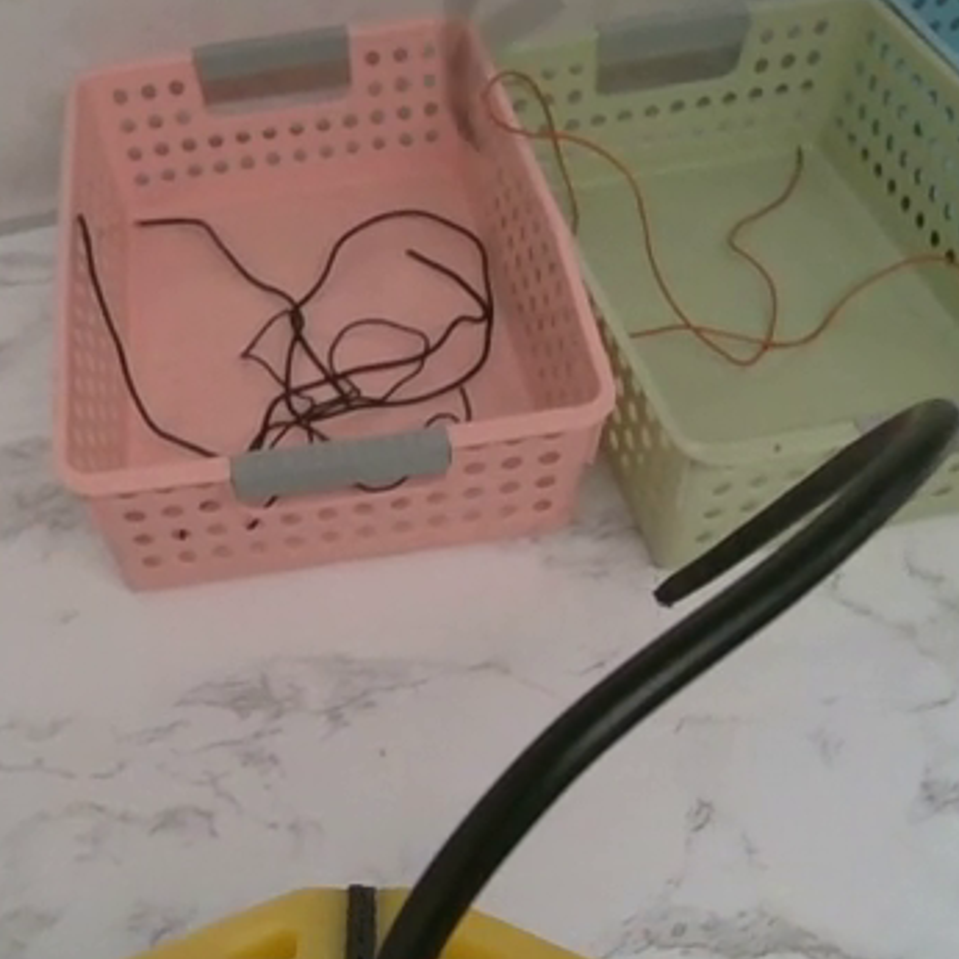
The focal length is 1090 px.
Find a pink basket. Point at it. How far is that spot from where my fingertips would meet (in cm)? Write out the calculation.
Where the fingertips would meet: at (364, 954), depth: about 9.5 cm
Pink basket: at (286, 139), depth: about 58.6 cm
Forward = object depth - fingertip depth = 58.6 - 9.5 = 49.1 cm
Right of the fingertips: about -3.7 cm
Down from the fingertips: about -28.9 cm
Distance = sqrt(forward^2 + right^2 + down^2) = sqrt(49.1^2 + (-3.7)^2 + (-28.9)^2) = 57.1 cm
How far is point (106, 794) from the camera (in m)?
0.411
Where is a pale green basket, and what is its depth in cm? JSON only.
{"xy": [710, 103], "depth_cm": 57.9}
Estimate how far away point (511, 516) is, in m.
0.450
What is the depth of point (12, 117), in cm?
59.6
